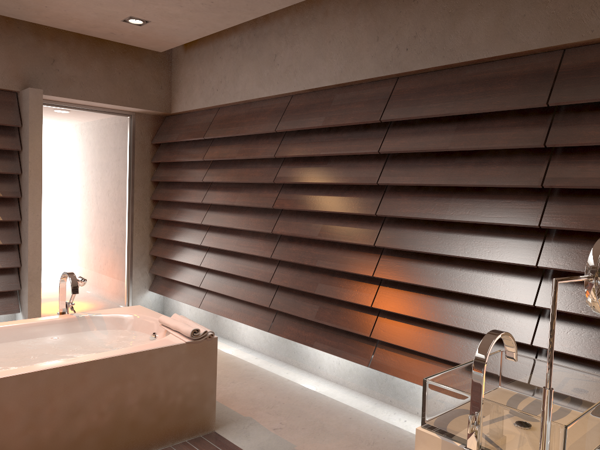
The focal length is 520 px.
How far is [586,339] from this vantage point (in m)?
2.34

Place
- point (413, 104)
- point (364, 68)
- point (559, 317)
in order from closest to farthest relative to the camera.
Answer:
point (559, 317)
point (413, 104)
point (364, 68)

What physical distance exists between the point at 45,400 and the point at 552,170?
96.6 inches

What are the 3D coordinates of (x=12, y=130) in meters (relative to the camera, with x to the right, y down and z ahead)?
(-2.33, -0.77, 4.21)

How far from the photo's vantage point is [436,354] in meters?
2.87

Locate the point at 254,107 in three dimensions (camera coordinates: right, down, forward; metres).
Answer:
(-0.38, -0.96, 4.24)

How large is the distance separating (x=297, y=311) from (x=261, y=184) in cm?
107

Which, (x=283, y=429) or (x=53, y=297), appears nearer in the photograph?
(x=283, y=429)

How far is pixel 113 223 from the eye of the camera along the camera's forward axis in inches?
202

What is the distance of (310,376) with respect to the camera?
3789 millimetres

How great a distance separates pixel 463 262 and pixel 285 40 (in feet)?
7.03

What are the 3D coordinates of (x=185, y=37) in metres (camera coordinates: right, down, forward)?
(-0.94, -1.54, 4.26)

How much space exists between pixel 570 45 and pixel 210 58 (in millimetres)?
3062

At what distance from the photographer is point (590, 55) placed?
2393 mm

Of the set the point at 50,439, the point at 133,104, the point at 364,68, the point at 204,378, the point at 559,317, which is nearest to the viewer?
the point at 50,439

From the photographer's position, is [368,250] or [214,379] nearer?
[214,379]

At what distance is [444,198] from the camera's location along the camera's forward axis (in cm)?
289

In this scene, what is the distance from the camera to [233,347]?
441 centimetres

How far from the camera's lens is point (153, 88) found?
5.00 meters

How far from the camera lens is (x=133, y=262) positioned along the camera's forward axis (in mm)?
5250

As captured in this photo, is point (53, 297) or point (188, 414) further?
point (53, 297)

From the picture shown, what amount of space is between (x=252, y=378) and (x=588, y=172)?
2365mm

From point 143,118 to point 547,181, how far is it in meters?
4.00
